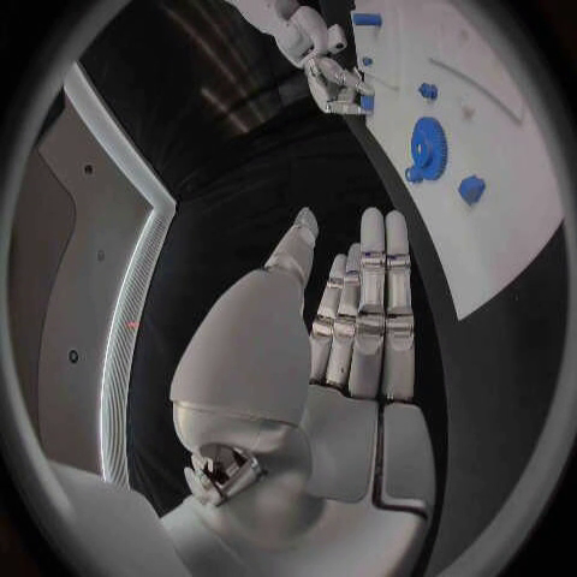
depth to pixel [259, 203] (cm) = 101.9
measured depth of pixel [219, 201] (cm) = 116.5
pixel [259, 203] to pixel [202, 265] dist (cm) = 48.4
